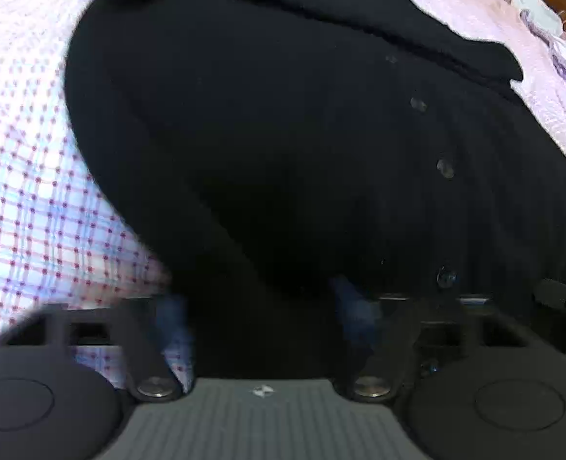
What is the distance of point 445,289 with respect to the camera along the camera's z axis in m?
0.166

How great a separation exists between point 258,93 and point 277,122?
0.022 meters

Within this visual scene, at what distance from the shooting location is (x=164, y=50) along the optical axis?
0.553 ft

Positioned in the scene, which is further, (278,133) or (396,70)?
(396,70)

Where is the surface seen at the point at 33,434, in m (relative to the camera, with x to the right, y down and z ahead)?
(-0.040, 0.035, 0.042)

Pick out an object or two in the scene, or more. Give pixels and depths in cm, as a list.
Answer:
- black cardigan [314, 142]: 16.9 cm

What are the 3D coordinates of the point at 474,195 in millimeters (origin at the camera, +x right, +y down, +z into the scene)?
(112, -18, 192)

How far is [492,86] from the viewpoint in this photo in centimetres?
32.9

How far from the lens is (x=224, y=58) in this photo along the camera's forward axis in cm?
18.2

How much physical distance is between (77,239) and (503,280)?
211mm

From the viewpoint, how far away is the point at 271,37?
0.689 ft

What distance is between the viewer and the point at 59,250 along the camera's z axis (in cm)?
10.7

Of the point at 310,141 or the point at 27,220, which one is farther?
the point at 310,141

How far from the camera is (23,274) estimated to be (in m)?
0.096

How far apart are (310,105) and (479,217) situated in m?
0.115

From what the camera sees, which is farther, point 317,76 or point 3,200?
point 317,76

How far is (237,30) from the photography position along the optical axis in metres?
0.202

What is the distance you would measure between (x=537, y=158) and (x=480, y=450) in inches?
11.90
